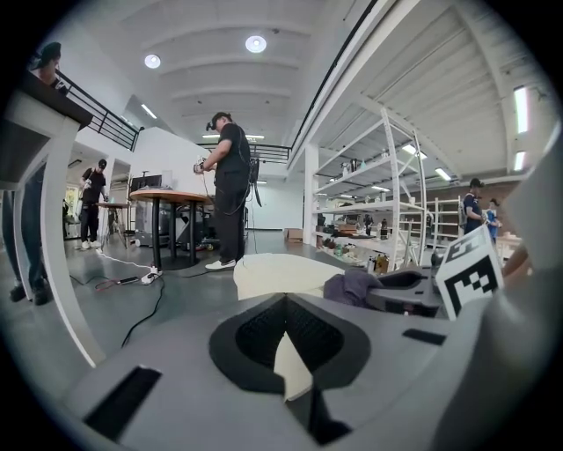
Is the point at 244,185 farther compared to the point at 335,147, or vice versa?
the point at 335,147

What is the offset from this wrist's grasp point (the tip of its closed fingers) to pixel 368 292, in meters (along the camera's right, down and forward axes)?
(0.129, 0.051, 0.072)

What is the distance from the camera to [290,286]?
0.683ft

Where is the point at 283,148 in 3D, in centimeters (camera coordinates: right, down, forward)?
(2.2, -319.8, 490.9)

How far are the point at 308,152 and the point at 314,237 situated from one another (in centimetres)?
194.5

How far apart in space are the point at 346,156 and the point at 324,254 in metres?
1.57

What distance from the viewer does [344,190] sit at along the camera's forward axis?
236.0 centimetres

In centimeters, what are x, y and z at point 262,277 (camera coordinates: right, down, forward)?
(-4.0, 9.6, 24.6)

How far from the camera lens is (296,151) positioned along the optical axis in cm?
366.7

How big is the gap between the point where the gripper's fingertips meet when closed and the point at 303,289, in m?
0.10

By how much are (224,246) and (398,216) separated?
1.59 m

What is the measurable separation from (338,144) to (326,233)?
2473 millimetres

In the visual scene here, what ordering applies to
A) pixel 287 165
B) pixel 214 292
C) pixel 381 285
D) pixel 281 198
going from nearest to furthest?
pixel 381 285 < pixel 214 292 < pixel 287 165 < pixel 281 198

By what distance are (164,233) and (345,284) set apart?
8.799 ft

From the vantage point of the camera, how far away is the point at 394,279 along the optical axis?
0.17 m

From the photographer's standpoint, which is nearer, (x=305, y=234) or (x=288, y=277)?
(x=288, y=277)

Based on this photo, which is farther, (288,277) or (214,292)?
(214,292)

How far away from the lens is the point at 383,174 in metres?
1.36

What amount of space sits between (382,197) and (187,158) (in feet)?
15.11

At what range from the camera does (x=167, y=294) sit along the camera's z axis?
2.221 ft

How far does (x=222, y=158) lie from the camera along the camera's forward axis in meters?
1.11

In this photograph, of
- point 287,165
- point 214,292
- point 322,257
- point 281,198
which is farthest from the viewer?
point 281,198

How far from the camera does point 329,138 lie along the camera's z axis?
2772 mm

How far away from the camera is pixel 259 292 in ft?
0.67

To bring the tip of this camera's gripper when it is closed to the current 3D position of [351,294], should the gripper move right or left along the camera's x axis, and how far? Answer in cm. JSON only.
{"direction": "right", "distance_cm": 9.9}

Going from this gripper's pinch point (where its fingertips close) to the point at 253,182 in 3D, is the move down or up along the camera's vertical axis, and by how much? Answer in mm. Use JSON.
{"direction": "up", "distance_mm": 522}

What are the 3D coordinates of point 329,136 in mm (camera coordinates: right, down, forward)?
(1089, -2156, 2682)
